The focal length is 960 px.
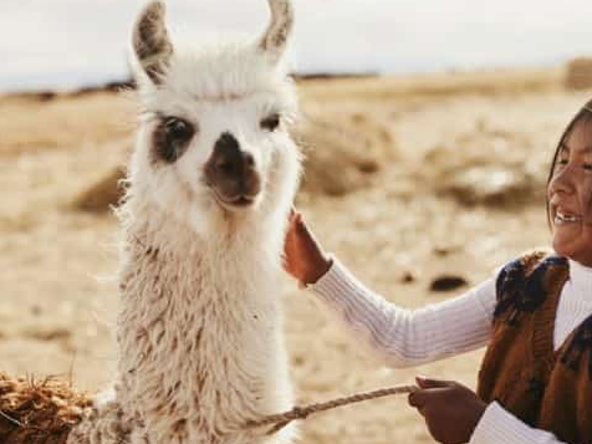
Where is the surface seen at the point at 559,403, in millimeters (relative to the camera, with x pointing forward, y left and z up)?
(1966, -534, -370)

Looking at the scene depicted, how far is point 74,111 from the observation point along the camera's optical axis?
29.5 m

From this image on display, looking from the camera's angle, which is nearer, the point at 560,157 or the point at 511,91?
the point at 560,157

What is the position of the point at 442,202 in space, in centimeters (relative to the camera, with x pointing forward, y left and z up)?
(1130, -168, 22)

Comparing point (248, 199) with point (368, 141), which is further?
point (368, 141)

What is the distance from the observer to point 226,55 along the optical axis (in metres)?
2.39

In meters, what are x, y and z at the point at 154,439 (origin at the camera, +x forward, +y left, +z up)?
(2.30, 0.35, -0.53)

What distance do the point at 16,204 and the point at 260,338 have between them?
1074 cm

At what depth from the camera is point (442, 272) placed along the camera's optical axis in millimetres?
8390

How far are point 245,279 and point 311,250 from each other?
0.76 feet

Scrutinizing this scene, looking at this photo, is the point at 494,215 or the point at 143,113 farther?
the point at 494,215

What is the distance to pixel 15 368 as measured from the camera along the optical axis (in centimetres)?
607

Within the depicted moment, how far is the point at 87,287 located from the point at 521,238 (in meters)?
4.22

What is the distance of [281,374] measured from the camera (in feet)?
7.86

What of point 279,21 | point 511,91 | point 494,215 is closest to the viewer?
point 279,21

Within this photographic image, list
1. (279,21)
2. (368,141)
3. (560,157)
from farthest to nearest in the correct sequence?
(368,141), (279,21), (560,157)

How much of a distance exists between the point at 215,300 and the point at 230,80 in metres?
0.53

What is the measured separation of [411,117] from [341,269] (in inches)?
861

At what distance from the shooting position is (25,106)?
115ft

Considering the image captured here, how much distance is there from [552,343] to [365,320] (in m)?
0.54

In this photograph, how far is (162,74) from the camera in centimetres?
241

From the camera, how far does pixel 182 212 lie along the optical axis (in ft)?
7.47

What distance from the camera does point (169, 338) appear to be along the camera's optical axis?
2.33m
